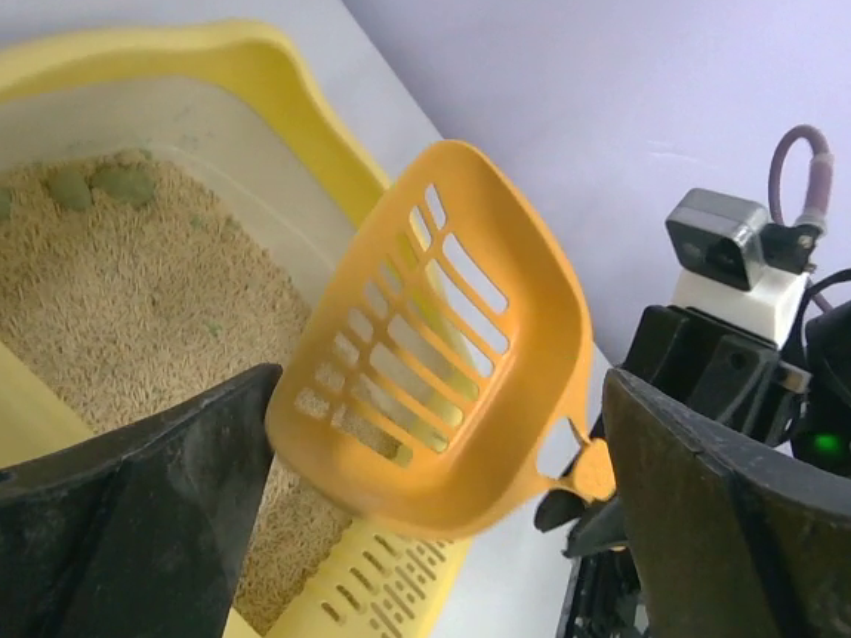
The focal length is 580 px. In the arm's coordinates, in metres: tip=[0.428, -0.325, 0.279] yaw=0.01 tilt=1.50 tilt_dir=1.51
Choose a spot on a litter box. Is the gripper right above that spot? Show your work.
Litter box: at (221, 99)
Spot straight below the gripper: (142, 533)
Offset right in the picture ≈ -0.049 m (measured in the arm's xy plane; from this camera angle, the point appears right of the landing spot)
Offset up in the picture ≈ 0.246 m
Picture right, in the arm's axes = (cos(yaw), sin(yaw)) = (cos(0.01), sin(0.01)) = (1.000, 0.010)
Picture up, in the arm's axes = (-sin(yaw), cos(yaw)) = (-0.010, 1.000)
Move = offset right * picture right + offset up * picture up = -0.049 * (1.000, 0.010) + 0.246 * (-0.010, 1.000) = (-0.051, 0.246) m
New position = tip + move = (0.428, -0.325) + (-0.051, 0.246) = (0.377, -0.079) m
Distance to move = sqrt((-0.051)^2 + 0.246^2) = 0.251 m
Lined up (within 0.02 m)? 0.251 >= 0.02, so no
